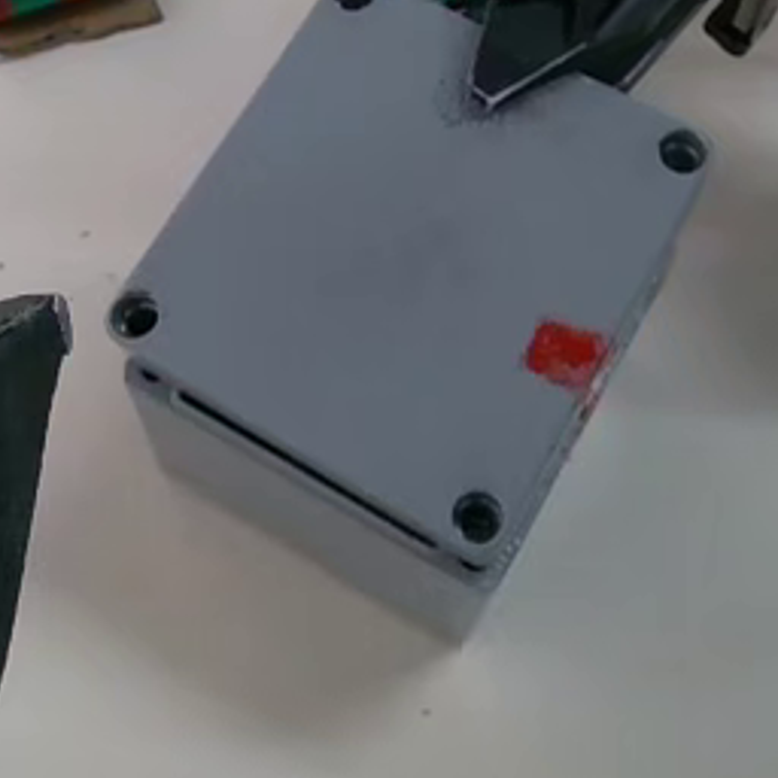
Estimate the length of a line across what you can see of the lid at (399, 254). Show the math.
Actual span: about 7.1 cm
Edge pixels: (213, 154), (609, 368)
Apparent span = sqrt((609 - 213)^2 + (368 - 154)^2) = 450 px
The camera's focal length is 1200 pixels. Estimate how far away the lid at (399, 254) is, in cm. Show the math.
Depth = focal length * actual span / apparent span = 1200 * 7.1 / 450 = 18.9 cm
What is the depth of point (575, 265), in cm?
18.4
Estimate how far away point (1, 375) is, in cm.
8.5
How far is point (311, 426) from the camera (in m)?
0.174
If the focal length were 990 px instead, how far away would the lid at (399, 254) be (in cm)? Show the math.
Depth = focal length * actual span / apparent span = 990 * 7.1 / 450 = 15.6 cm
